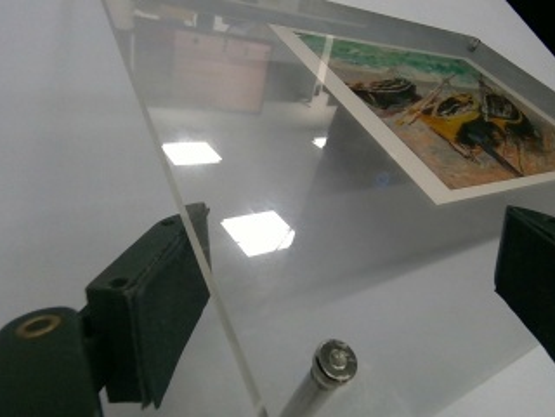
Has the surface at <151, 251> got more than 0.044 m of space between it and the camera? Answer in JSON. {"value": true}
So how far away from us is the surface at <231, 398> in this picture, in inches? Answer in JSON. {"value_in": 4.7}
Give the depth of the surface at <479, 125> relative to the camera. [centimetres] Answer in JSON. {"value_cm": 20.4}
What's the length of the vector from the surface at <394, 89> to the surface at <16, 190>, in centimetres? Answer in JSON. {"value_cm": 18.9}
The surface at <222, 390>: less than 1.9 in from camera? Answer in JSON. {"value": false}
